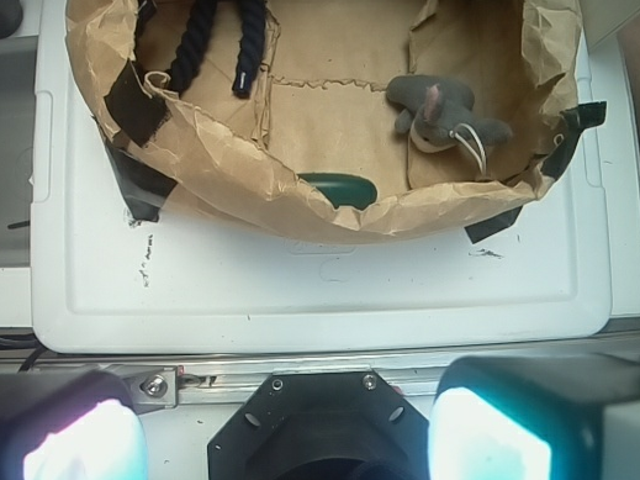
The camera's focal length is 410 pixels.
Between the spot at (578, 269) and the bag at pixel (265, 191), how far is it, in m? Digits only.

0.251

From the camera's point of view, which is nearer: the gray animal at pixel (442, 112) or the spot at (594, 47)?

gray animal at pixel (442, 112)

What's nearer the camera in this picture, the spot at (405, 157) or the bag at pixel (265, 191)?

bag at pixel (265, 191)

depth from camera for the spot at (244, 347)
[m] Digits only.

0.269

Distance between the spot at (5, 10) and the gray animal at pixel (442, 112) please
[m] Digits only.

0.320

How far from the camera would you say the spot at (379, 183) is, in m? Digits only.

0.291

Which lies at the greater depth: the spot at (578, 269) or the spot at (54, 338)?

spot at (578, 269)

How far is the spot at (5, 10) from where the picture was taken, in m? Digits only.

0.264

